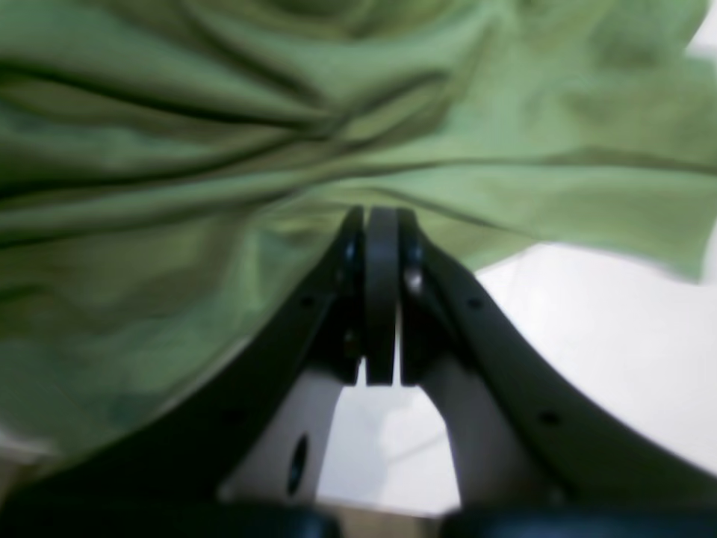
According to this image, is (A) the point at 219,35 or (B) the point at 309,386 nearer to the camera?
(B) the point at 309,386

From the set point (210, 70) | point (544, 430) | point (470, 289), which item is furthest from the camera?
point (210, 70)

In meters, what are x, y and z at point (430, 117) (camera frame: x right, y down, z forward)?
(0.029, -0.061, 0.164)

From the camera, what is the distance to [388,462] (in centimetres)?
22.2

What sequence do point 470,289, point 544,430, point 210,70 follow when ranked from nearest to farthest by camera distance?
point 544,430
point 470,289
point 210,70

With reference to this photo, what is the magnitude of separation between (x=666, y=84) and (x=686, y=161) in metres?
0.04

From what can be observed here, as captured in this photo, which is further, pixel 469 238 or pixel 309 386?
pixel 469 238

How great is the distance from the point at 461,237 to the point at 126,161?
14.1 centimetres

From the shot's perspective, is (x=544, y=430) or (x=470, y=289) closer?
(x=544, y=430)

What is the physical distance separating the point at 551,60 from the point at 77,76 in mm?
189

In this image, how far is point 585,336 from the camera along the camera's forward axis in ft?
0.66

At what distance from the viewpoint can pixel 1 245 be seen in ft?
0.57

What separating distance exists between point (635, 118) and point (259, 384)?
0.641 feet

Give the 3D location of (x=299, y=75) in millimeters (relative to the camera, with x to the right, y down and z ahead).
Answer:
(-23, -75, 160)

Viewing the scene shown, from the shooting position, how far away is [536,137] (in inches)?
6.96

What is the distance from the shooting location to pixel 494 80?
0.17m

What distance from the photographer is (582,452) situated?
0.160 feet

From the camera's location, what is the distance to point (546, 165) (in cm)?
17.7

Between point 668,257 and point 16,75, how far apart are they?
0.29 metres

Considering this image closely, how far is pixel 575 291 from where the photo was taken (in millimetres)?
196

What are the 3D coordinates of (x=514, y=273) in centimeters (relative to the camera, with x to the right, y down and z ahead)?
(7.6, 0.2, 19.4)

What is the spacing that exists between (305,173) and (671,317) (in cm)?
19.4

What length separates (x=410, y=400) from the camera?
210 millimetres
